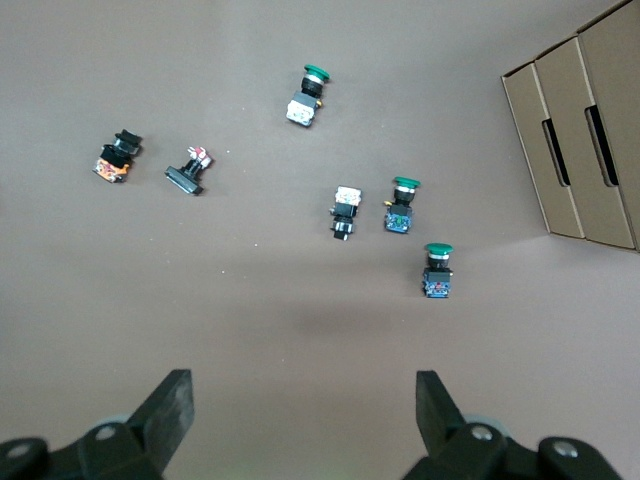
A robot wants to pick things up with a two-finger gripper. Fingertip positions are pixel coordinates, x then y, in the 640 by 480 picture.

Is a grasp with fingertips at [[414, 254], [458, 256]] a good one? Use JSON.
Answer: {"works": true}

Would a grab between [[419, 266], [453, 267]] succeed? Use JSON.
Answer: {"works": true}

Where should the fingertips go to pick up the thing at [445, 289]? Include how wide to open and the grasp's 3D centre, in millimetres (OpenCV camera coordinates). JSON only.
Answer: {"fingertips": [[417, 267], [454, 270]], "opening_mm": 57, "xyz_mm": [171, 42, 581]}

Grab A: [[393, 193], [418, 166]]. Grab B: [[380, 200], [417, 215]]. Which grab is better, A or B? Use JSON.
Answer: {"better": "B", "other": "finger_hits_object"}

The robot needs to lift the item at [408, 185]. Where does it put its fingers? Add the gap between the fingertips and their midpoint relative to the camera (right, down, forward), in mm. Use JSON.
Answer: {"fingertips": [[381, 200], [418, 208]], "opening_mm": 56, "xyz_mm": [113, -54, 570]}

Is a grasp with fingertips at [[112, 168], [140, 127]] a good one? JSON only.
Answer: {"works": false, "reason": "finger_hits_object"}

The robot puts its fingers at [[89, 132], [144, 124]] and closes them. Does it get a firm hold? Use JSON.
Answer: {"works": false, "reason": "slips"}

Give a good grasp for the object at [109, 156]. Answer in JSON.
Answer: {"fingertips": [[94, 158], [148, 153]]}

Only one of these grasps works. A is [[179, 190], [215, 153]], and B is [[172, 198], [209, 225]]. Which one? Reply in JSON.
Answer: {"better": "A", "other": "misses"}

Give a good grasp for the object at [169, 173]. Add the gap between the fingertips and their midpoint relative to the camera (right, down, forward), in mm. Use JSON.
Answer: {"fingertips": [[172, 186], [218, 157]], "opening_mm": 82, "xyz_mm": [-189, -103, 572]}

